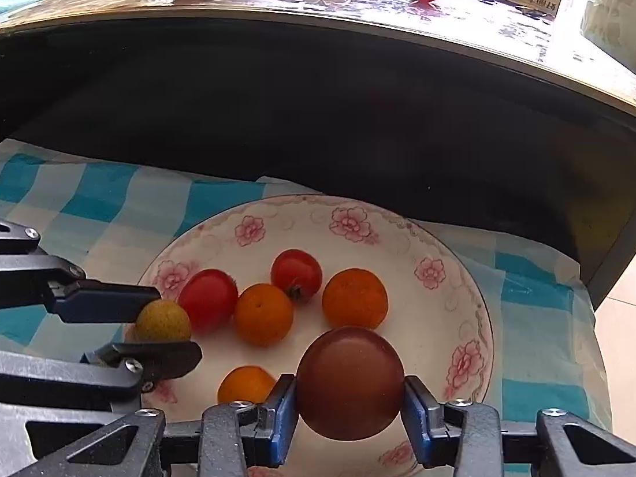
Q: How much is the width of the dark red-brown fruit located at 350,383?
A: I'd put it at 3.3 cm.
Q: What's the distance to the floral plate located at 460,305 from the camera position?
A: It's about 21.6 cm away.
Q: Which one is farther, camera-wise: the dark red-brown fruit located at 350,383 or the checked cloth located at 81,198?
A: Probably the checked cloth.
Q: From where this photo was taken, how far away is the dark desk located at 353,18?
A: Roughly 19.8 cm.
